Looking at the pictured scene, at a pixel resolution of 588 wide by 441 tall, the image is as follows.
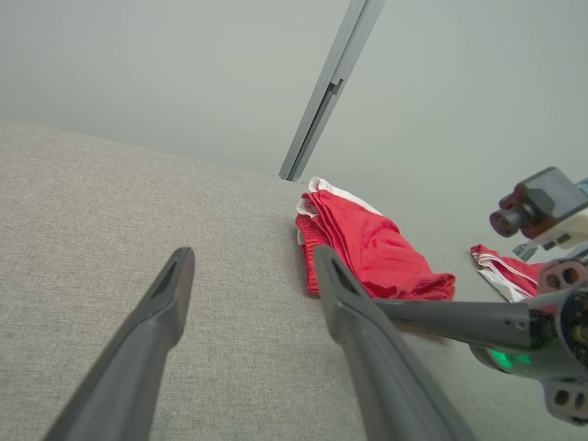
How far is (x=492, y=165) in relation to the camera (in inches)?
37.13

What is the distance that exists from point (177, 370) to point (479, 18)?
2.851 feet

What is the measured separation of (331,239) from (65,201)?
9.90 inches

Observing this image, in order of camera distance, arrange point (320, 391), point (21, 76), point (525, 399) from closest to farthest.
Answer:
1. point (320, 391)
2. point (525, 399)
3. point (21, 76)

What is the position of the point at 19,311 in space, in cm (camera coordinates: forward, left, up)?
(17.3, 17.5, -5.9)

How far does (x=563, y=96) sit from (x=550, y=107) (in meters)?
0.040

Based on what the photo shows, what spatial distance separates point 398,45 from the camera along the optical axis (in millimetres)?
677

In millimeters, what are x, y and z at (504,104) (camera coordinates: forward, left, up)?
(821, -544, 301)

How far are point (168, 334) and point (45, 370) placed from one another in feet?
0.483

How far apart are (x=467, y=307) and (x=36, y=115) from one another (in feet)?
2.545

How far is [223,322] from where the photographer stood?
22.7 centimetres

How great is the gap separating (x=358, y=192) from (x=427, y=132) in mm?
236

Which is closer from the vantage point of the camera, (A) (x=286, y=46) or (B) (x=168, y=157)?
(B) (x=168, y=157)

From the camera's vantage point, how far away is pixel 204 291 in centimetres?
24.1

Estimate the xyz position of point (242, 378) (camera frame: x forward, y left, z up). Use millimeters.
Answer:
(205, 35, -108)

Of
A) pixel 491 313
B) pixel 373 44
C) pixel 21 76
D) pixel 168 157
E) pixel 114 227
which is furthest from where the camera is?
pixel 373 44

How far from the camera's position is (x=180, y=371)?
0.190 m

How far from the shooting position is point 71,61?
0.516 m

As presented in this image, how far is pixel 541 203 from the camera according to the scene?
18.4 centimetres

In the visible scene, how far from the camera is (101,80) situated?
0.552m

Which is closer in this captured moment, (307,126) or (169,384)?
(169,384)

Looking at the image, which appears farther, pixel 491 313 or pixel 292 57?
pixel 292 57

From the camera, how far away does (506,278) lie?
470 millimetres
